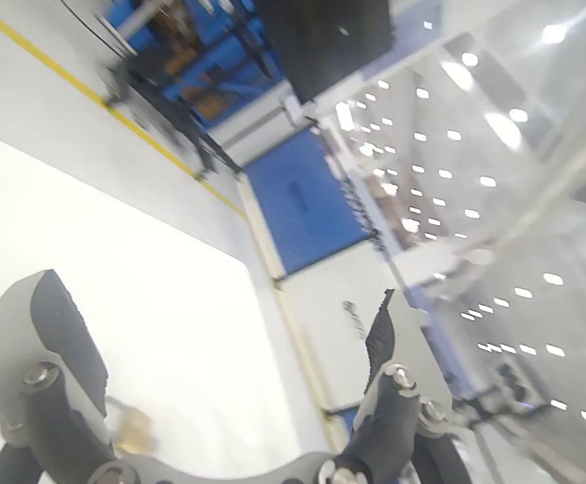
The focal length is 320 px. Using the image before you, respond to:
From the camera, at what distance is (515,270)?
14.433ft

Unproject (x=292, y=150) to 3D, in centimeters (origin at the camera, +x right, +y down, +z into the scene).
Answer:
(-1.4, -106.6, 387.7)

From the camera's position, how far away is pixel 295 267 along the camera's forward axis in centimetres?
350.1

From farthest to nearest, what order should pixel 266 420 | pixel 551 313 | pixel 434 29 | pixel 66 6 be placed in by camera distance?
pixel 551 313 > pixel 434 29 > pixel 66 6 > pixel 266 420

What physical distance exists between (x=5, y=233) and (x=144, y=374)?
227mm

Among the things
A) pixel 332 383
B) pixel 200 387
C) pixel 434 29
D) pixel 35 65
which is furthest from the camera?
pixel 434 29

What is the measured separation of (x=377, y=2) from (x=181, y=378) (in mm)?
2778

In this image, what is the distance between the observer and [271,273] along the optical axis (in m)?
3.588

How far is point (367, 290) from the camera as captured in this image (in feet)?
10.594

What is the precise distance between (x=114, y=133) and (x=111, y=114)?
16.9 centimetres

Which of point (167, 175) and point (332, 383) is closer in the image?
point (167, 175)

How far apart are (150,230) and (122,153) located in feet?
5.790

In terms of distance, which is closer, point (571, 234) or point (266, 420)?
point (266, 420)

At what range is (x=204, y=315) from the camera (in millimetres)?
588

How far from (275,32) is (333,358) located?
2.763m

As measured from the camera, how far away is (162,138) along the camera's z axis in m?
2.683

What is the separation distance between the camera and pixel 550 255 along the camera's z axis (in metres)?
4.293

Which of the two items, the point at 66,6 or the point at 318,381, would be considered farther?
the point at 318,381

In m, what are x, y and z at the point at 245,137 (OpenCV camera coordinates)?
(-0.575, -1.249, 3.872)

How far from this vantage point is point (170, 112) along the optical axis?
8.437 feet

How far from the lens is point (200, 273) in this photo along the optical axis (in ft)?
2.129

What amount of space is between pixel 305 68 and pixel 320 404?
3.009 metres

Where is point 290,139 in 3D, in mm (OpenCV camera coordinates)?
(-46, -1208, 3939)
